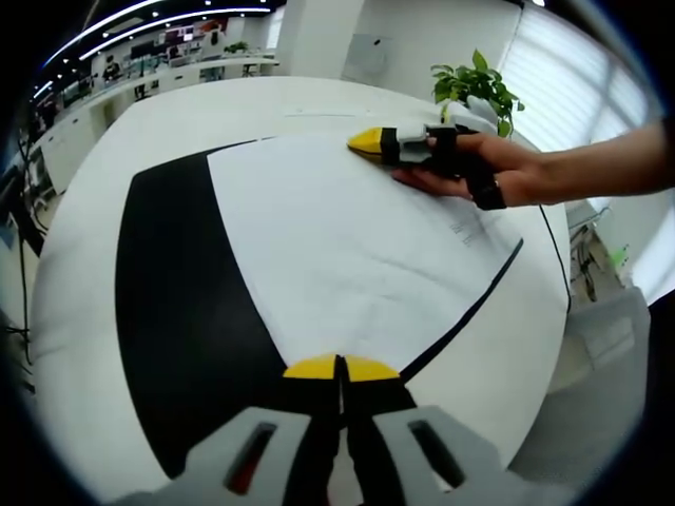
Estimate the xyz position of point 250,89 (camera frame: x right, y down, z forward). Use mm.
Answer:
(-267, -489, 491)

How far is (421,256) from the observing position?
18.3 cm

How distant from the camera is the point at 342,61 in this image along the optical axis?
2132 mm

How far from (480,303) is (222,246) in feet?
0.757

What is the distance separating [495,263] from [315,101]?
524 mm

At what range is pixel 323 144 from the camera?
28.0 cm

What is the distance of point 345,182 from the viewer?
0.230 m

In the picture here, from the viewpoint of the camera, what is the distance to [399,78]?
221.0 cm

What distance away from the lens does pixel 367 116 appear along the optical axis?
456 mm

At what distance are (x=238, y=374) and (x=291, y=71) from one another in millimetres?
2898

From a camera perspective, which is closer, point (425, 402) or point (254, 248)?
point (425, 402)

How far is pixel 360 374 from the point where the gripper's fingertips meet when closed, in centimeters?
2.7

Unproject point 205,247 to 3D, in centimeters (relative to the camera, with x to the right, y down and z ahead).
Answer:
(-10.4, -0.4, 14.9)

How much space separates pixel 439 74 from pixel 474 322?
955 millimetres

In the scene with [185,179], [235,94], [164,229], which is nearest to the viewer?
[164,229]

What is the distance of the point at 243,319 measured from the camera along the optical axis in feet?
0.410

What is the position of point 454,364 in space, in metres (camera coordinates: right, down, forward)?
(0.085, 0.083, 0.135)

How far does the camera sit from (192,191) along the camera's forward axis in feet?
0.600

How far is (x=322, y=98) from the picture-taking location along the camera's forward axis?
499 millimetres

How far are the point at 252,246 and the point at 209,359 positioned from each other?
3.48 inches

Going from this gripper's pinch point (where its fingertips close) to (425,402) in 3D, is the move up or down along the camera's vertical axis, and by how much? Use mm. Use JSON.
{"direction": "down", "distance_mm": 40}

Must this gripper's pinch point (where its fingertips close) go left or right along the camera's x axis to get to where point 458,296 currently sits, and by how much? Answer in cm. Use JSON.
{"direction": "right", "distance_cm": 9.4}

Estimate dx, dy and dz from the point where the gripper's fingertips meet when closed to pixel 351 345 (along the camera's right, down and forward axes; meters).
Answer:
(0.004, -0.002, 0.011)

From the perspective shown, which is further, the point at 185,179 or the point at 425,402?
the point at 185,179

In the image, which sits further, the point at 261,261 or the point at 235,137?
the point at 235,137

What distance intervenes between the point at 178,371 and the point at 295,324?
0.083 metres

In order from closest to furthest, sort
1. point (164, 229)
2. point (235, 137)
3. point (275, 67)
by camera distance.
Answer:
point (164, 229)
point (235, 137)
point (275, 67)
